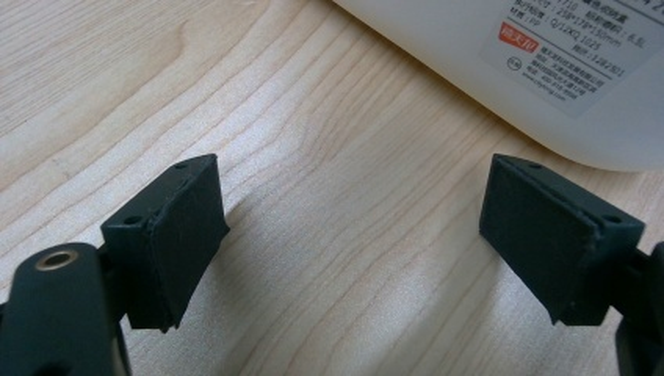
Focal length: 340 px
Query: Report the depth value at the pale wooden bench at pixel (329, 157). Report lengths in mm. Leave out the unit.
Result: 117
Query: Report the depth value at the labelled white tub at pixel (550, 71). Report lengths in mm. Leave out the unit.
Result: 86
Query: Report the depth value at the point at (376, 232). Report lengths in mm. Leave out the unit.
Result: 107
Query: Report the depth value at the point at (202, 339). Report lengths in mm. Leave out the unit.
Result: 94
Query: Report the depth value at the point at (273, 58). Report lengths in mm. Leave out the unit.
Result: 133
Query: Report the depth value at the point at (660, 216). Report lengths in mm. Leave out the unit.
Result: 110
